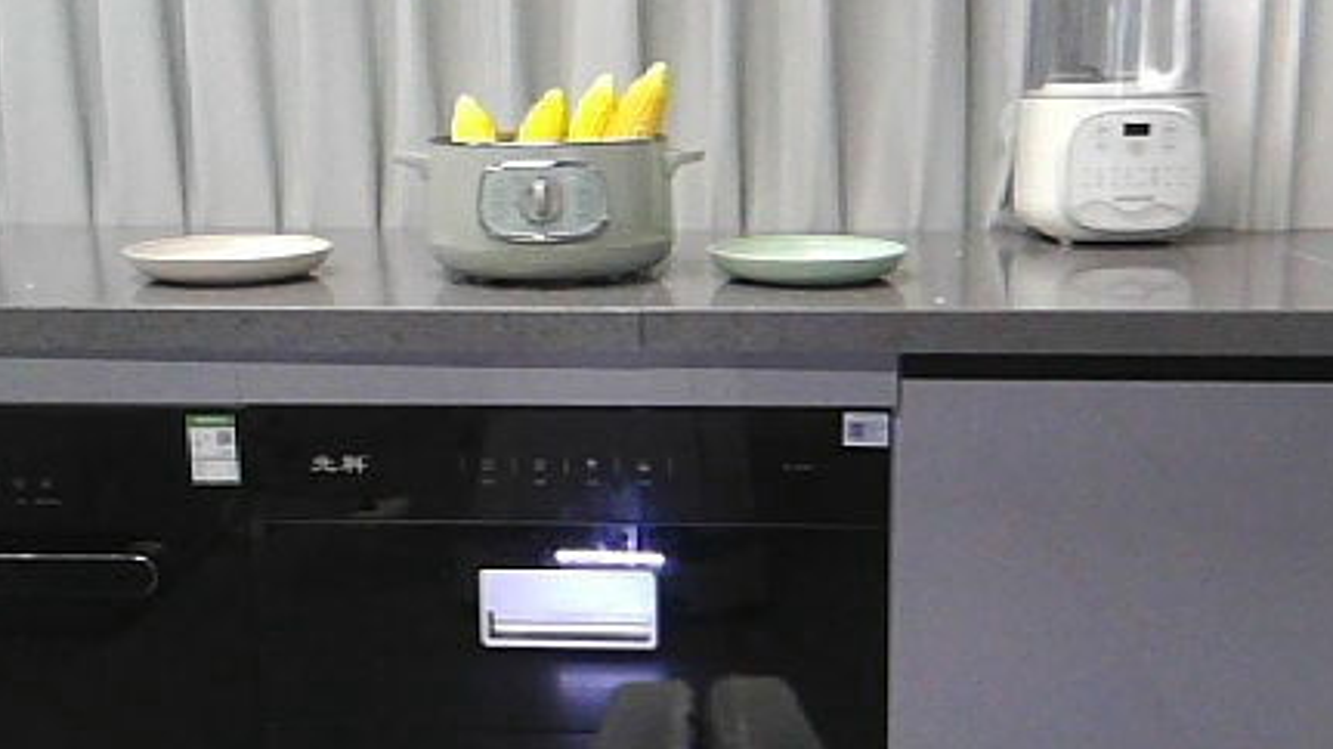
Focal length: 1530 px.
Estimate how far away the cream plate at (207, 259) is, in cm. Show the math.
Real span ≈ 17.9 cm
Endpoints: (134, 263), (326, 255)
Span in pixels = √((326 − 134)² + (263 − 255)²) = 192 px
Distance = focal length × real span / span in pixels = 1530 × 17.9 / 192 = 142.6 cm
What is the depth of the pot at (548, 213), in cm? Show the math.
Real span ≈ 12.7 cm
Endpoints: (548, 143), (548, 280)
Span in pixels = 280 − 143 = 137 px
Distance = focal length × real span / span in pixels = 1530 × 12.7 / 137 = 141.8 cm
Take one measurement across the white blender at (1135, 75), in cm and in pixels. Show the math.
Real span ≈ 21.3 cm
Endpoints: (1028, 75), (1198, 75)
Span in pixels = 1198 − 1028 = 170 px
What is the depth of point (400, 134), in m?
1.967
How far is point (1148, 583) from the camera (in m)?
1.397
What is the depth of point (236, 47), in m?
1.964
